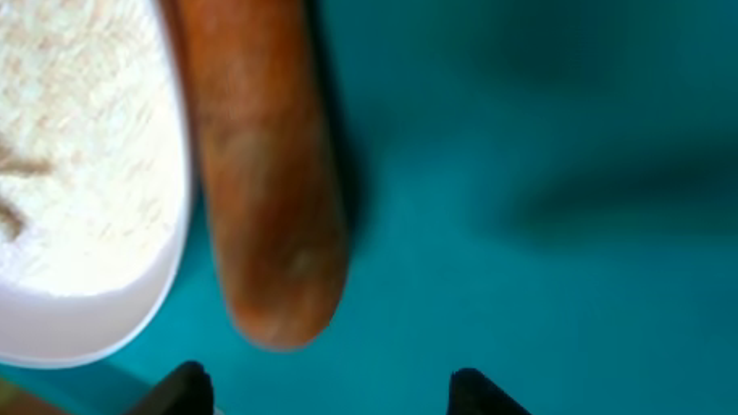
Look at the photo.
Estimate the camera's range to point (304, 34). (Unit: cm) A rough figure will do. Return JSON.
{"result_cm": 9}
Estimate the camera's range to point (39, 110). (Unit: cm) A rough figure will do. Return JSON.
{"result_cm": 12}
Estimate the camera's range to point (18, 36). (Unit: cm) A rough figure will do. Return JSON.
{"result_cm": 11}
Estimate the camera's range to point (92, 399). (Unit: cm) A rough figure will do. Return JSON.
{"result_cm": 18}
